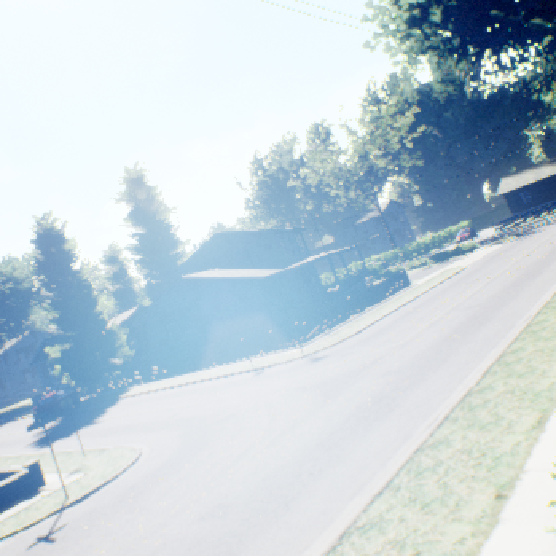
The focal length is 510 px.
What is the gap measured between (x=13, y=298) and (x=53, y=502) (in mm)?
61091

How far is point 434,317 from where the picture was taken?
76.5 ft

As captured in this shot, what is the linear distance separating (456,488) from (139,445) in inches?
496

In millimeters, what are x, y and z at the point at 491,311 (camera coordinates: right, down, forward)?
(7705, 1185, 20602)

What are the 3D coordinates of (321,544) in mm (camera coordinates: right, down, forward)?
(552, 3873, 7827)

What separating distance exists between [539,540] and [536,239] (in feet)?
129

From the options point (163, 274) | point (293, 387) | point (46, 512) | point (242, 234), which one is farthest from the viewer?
point (163, 274)

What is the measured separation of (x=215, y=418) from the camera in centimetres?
1802

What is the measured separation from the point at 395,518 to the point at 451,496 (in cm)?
86

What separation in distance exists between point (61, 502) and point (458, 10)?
1803 centimetres

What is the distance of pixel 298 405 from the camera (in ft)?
52.7

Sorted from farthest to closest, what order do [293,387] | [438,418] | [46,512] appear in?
1. [293,387]
2. [46,512]
3. [438,418]

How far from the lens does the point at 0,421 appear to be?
1918 inches

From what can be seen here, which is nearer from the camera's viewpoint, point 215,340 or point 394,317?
point 394,317

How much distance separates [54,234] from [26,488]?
28.3m

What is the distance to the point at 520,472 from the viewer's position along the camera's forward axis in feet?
26.1

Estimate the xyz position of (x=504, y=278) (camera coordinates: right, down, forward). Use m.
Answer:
(11.08, -0.09, 27.95)

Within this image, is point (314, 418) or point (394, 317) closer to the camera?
point (314, 418)

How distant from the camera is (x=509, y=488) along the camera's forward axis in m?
7.62

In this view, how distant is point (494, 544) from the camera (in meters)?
6.51

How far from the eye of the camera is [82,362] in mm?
39598

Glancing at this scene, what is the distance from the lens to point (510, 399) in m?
10.9

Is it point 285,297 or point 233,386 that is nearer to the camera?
point 233,386
